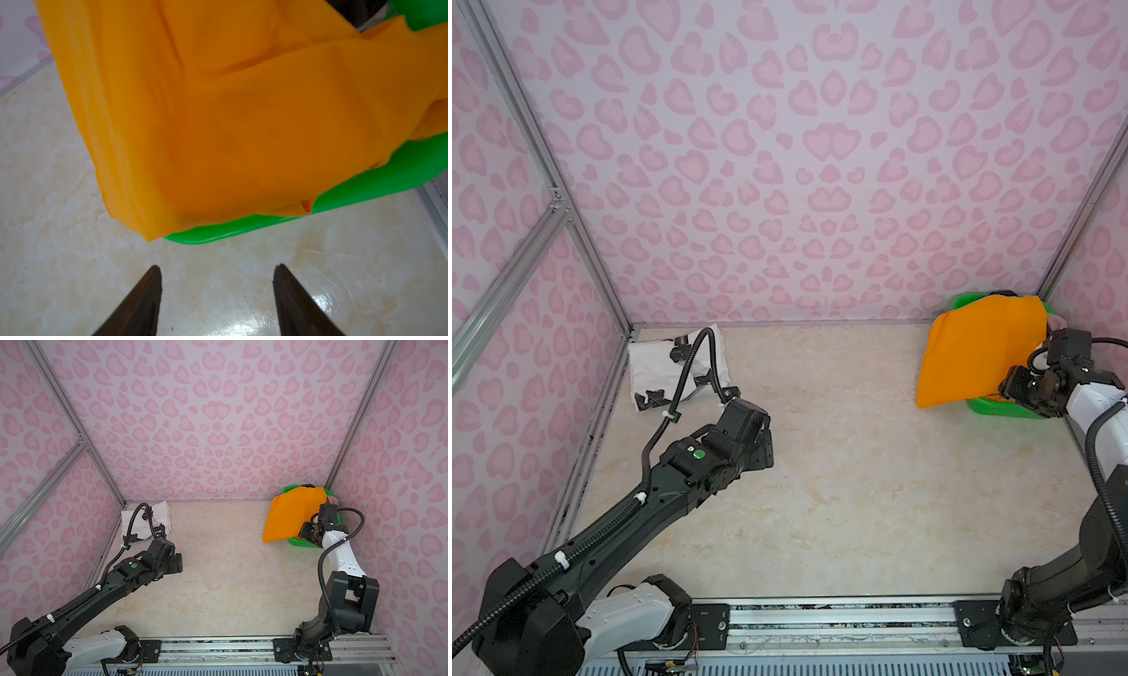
the green basket seen at (385, 180) distance to camera (cm): 12.9
depth at the spot at (295, 290) (cm): 7.5
depth reading for the spot at (284, 20) (cm): 11.2
the spot at (8, 42) z distance from camera (cm): 29.0
depth of the spot at (252, 222) (cm): 14.2
the spot at (150, 152) camera distance (cm): 10.3
the spot at (98, 259) depth value (cm): 26.9
